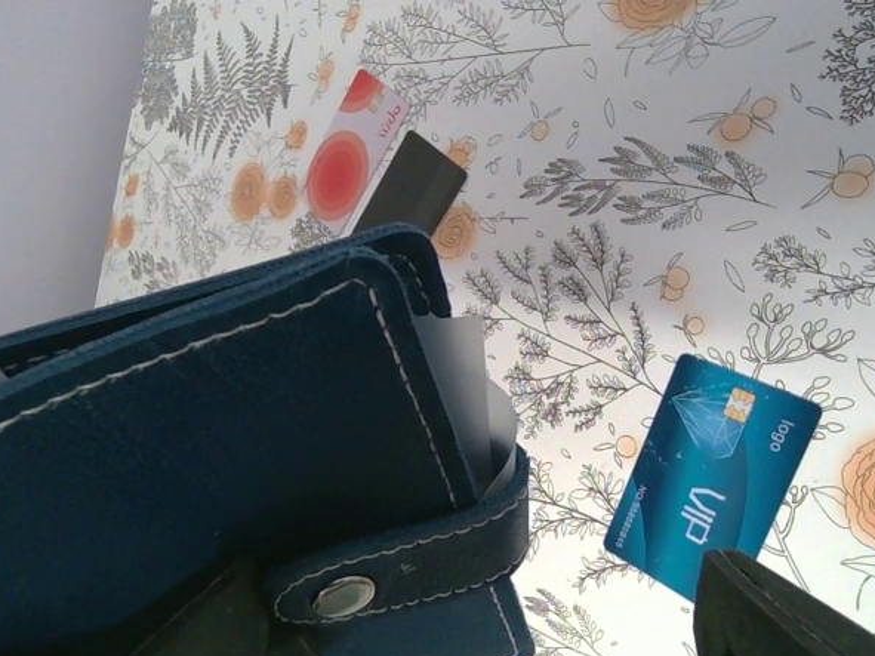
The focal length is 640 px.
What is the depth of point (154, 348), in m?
0.066
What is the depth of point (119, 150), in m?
0.578
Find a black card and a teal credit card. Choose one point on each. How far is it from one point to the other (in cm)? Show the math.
Black card: pixel (422, 181), depth ≈ 33.5 cm
Teal credit card: pixel (732, 425), depth ≈ 23.3 cm
Difference across the image ≈ 17.0 cm
Depth difference = 33.5 - 23.3 = 10.2 cm
Straight-line distance = √(difference across the image² + depth difference²) = √(17.0² + 10.2²) = 19.8 cm
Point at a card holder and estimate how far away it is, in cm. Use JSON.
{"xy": [212, 421], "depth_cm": 7.3}
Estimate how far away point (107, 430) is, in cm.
6.9
